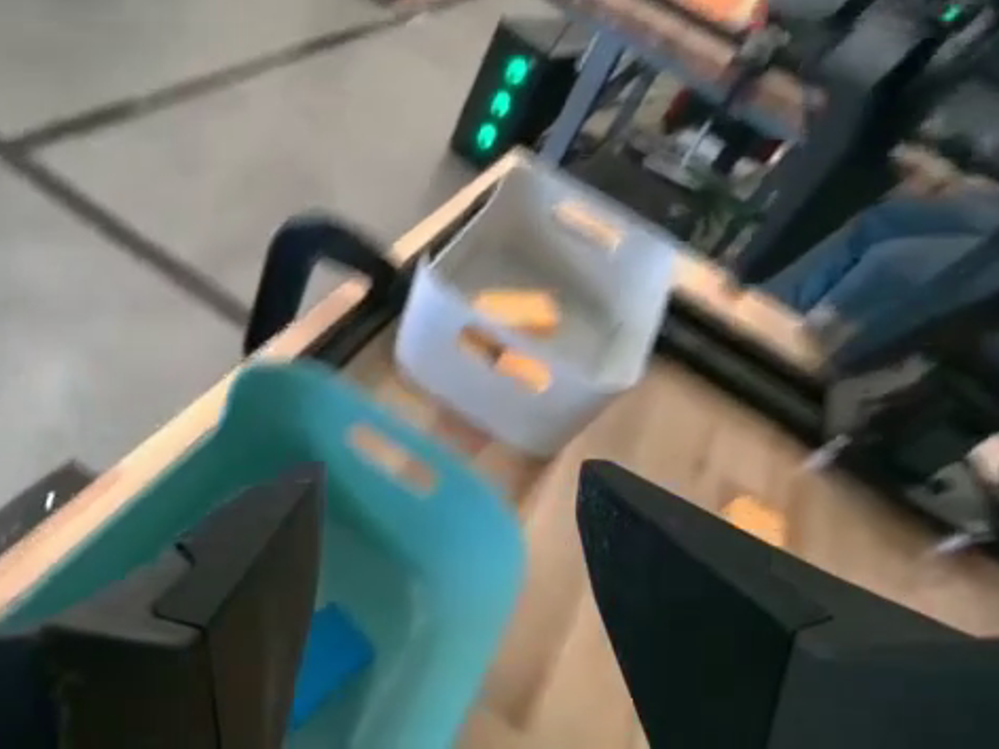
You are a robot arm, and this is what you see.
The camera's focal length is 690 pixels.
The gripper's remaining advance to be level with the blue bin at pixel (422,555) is 7.0 inches.
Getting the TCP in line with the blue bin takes 0.0 inches to the left and 5.3 inches down.
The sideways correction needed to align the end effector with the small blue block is 1.4 inches to the left.
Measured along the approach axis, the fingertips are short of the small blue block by 5.1 inches.
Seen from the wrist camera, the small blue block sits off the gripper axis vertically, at 5.9 inches down.
